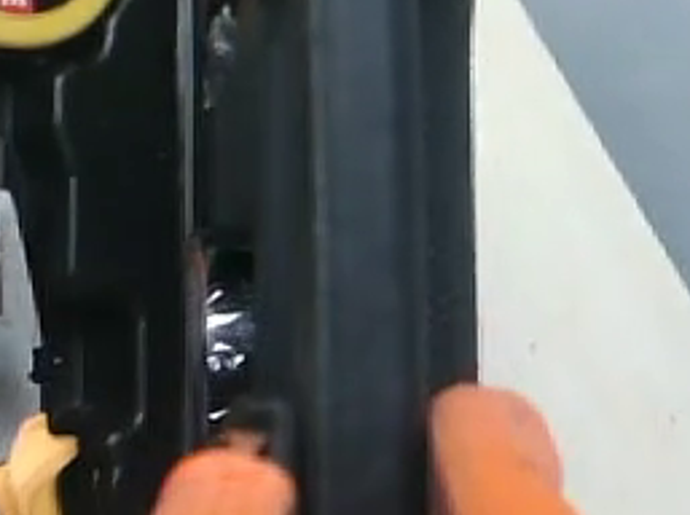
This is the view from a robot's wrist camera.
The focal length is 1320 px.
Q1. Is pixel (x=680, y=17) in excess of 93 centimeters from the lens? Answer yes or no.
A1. no

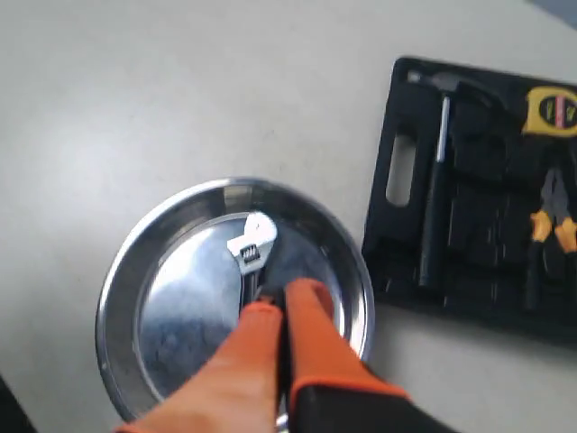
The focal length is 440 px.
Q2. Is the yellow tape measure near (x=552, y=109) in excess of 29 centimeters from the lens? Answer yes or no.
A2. yes

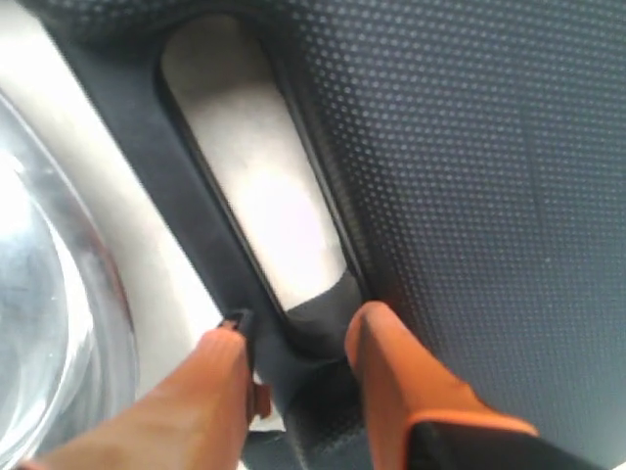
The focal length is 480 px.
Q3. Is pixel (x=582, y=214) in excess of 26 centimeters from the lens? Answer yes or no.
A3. no

